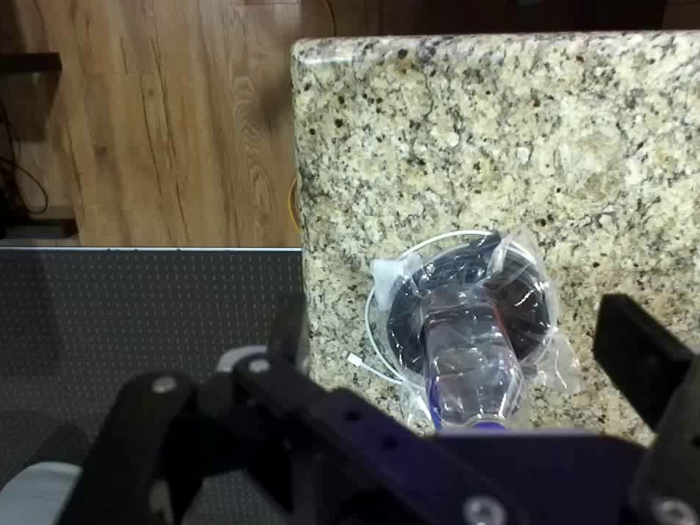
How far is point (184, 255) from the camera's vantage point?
1.410 metres

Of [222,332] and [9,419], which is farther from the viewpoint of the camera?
[9,419]

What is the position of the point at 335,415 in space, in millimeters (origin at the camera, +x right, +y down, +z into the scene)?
(-3, 26, 92)

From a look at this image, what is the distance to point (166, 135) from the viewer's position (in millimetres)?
1293

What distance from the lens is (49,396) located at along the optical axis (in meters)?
1.627

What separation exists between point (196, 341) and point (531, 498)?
1512mm

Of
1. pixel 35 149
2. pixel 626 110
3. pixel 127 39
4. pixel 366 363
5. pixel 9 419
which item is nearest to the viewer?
pixel 626 110

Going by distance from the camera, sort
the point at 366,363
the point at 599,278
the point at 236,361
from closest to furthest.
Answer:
the point at 236,361 → the point at 599,278 → the point at 366,363

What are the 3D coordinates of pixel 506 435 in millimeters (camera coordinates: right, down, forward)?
(29, 32, 98)

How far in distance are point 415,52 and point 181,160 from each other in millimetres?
1035

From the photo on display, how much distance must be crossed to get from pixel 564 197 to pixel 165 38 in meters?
1.076

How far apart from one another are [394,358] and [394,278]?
0.075m

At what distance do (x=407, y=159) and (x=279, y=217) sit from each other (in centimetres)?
95.3

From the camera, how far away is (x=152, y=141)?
1301mm

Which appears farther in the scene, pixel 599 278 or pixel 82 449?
pixel 82 449

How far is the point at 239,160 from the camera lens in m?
1.298

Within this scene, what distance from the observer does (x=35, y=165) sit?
135.5 cm

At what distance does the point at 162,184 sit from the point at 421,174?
1064 mm

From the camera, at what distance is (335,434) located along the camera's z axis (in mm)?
87

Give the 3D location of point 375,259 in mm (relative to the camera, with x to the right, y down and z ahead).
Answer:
(22, -3, 448)

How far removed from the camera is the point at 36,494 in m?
1.583

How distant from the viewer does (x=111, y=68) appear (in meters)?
1.242

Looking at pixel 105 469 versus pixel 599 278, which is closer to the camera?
pixel 105 469
